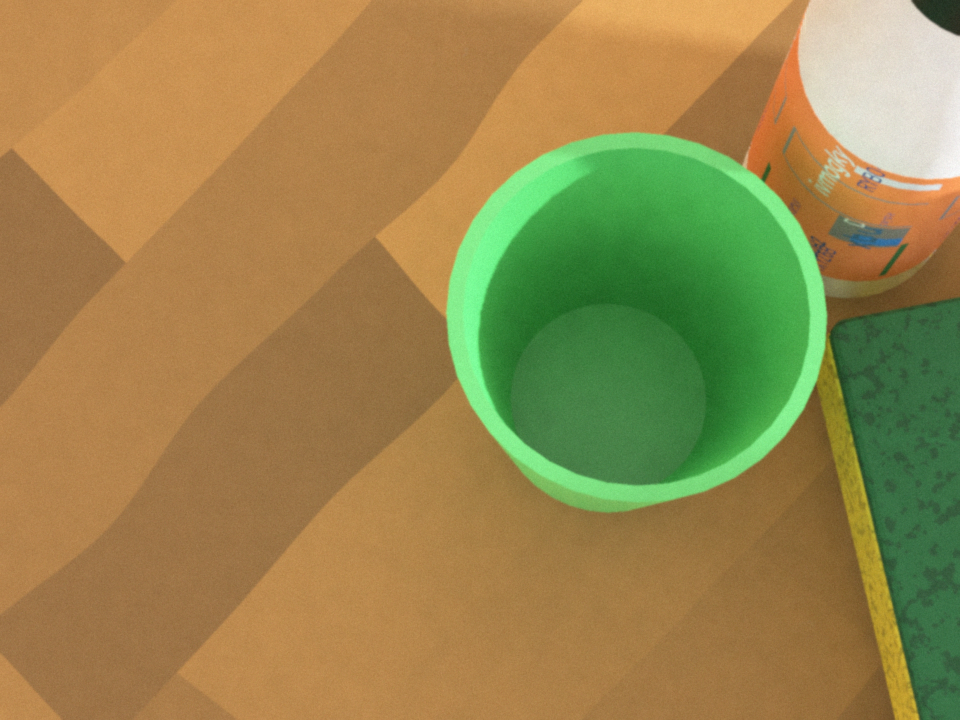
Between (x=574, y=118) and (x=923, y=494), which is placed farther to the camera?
(x=574, y=118)

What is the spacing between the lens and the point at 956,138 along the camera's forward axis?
38.0 centimetres

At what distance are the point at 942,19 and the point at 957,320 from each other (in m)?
0.115

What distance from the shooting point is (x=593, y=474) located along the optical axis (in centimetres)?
47.2

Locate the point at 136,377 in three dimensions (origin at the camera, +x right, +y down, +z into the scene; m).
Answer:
(-0.075, 0.004, 0.480)

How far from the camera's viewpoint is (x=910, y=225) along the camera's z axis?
429mm

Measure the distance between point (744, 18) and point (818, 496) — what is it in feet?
0.363

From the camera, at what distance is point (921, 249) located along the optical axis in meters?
0.454

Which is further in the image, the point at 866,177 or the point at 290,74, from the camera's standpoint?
the point at 290,74

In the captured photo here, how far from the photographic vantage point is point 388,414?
18.86 inches

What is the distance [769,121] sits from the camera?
1.444ft

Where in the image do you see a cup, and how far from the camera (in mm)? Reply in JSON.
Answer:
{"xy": [635, 320], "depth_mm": 480}

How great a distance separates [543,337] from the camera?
1.571 ft

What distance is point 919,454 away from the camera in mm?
447

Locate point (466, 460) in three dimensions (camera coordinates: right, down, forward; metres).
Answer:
(-0.003, 0.022, 0.477)

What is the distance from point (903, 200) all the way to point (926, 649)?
0.303 ft

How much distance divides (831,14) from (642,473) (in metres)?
0.127

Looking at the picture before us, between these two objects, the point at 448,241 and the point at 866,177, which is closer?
the point at 866,177
